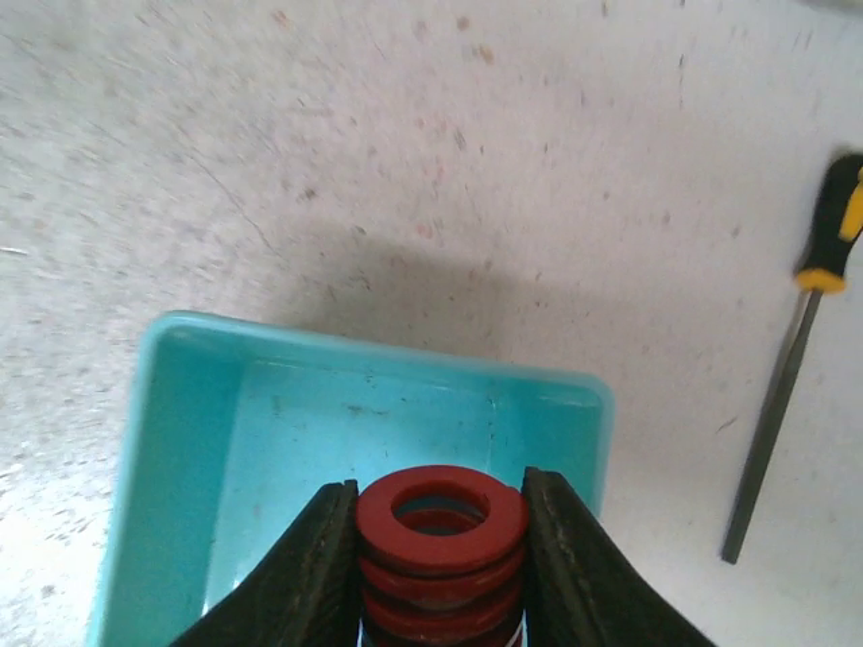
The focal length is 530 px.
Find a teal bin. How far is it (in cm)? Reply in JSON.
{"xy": [250, 414], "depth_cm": 17.6}
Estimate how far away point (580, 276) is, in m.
0.200
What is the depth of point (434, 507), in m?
0.096
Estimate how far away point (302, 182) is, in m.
0.185
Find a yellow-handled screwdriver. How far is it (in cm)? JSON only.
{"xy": [838, 223], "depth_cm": 20.9}
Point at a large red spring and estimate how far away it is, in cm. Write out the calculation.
Position in the image: (429, 576)
Endpoints: (362, 556), (523, 556)
Apparent size = 523 - 362 = 161 px
Physical size ≈ 2.5 cm
Distance = focal length * physical size / apparent size = 530 * 2.5 / 161 = 8.2 cm
